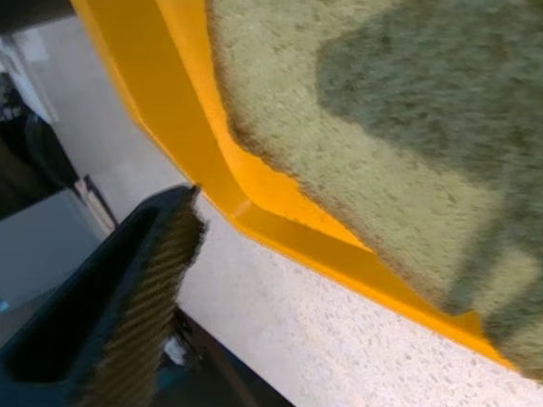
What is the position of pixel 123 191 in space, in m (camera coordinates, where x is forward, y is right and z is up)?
(0.589, -0.135, 0.010)

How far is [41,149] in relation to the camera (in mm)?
761

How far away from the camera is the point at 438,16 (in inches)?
3.83

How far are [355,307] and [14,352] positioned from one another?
0.204 meters

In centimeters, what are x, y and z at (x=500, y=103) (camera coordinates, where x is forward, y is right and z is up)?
(9.4, 3.6, 1.6)

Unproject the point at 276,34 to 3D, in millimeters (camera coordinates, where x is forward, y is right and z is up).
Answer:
(142, 2, 38)

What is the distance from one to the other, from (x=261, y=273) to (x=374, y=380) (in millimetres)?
103

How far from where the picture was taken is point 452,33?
97 mm

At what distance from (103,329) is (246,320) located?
0.383m

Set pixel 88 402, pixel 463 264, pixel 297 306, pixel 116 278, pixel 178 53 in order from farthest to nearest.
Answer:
pixel 297 306, pixel 178 53, pixel 463 264, pixel 116 278, pixel 88 402

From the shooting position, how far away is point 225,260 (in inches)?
16.68

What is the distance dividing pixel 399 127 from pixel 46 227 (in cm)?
160.4

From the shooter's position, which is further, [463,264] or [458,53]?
[463,264]

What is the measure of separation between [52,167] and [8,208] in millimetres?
165

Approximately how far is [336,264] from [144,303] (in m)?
0.146

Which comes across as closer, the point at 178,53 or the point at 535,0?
the point at 535,0

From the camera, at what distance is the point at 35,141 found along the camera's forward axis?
2.490ft

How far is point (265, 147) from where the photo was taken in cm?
17.4

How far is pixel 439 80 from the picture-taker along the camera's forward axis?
104 mm

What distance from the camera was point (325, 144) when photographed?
0.146 meters

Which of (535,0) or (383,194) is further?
(383,194)

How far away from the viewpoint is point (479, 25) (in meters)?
0.091

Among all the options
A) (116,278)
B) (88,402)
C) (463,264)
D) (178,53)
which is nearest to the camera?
(88,402)
